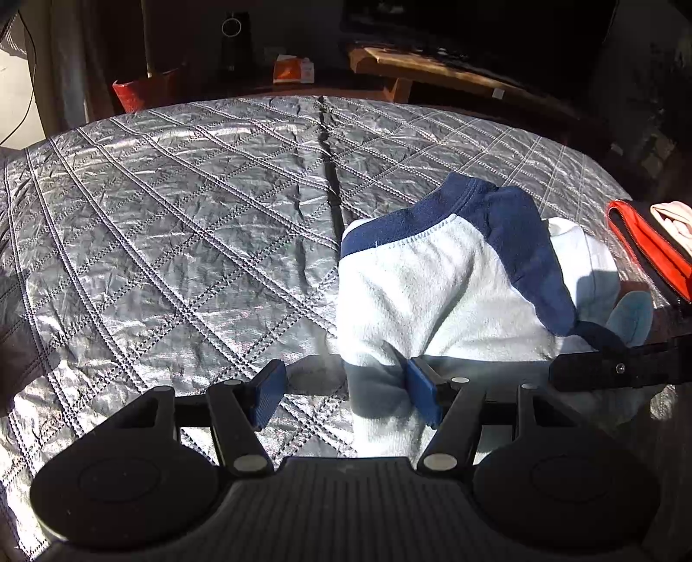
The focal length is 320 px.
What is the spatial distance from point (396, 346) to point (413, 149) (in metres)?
0.280

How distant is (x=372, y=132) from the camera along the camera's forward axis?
0.352 m

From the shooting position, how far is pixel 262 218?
0.763 feet

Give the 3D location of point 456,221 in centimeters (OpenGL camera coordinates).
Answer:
(5.7, 3.6, -15.2)

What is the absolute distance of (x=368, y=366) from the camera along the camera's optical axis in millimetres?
143

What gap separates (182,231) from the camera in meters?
0.217

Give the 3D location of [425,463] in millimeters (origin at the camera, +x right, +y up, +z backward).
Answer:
(17, -36, -60)

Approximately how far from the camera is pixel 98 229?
21.0 cm

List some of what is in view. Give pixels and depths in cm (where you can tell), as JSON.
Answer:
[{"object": "orange box", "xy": [292, 71], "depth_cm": 81.0}, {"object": "silver quilted cover", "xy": [195, 216], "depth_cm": 22.8}, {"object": "red-orange zip bag", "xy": [649, 251]}, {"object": "wooden table", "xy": [433, 69], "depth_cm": 72.0}, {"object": "red pot", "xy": [145, 91], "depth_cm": 63.4}]

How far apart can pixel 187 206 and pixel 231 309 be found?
0.116m

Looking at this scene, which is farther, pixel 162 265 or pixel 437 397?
pixel 162 265

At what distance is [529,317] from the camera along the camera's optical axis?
0.156 metres

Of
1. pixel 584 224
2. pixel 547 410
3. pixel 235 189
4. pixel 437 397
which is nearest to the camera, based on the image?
pixel 547 410

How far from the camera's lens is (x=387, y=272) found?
5.85 inches

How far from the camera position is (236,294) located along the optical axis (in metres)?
0.188

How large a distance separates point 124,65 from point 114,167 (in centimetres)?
77.6

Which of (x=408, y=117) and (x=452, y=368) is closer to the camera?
(x=452, y=368)

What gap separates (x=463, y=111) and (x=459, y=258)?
0.950 meters
